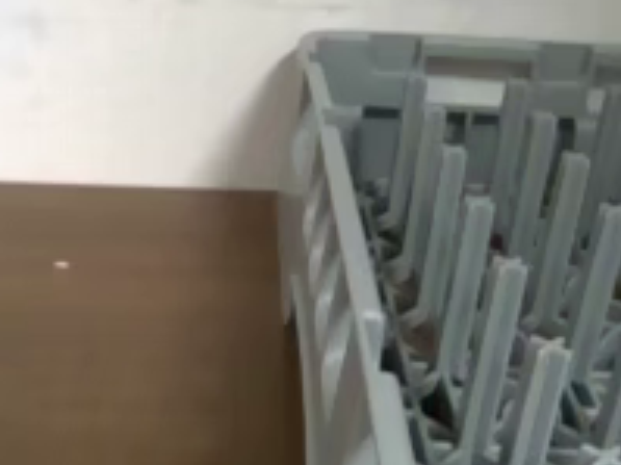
Are the camera and the spot at pixel (569,129) separated by more than 50 cm? -> yes
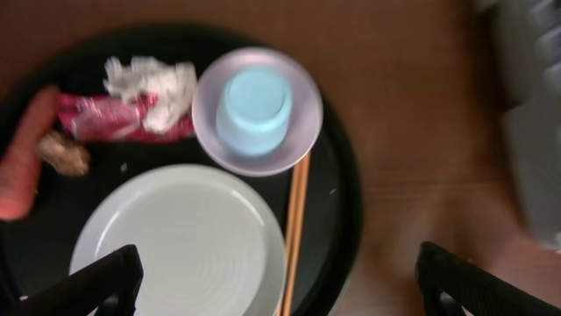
Are the camera and the spot at pixel (526,172) separated by more than 14 cm? -> yes
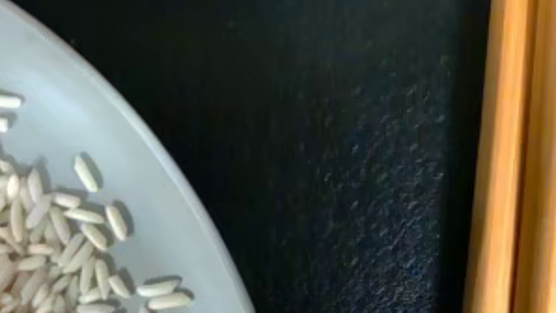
Are the camera and the spot at pixel (392,103) separated by more than 20 cm? -> no
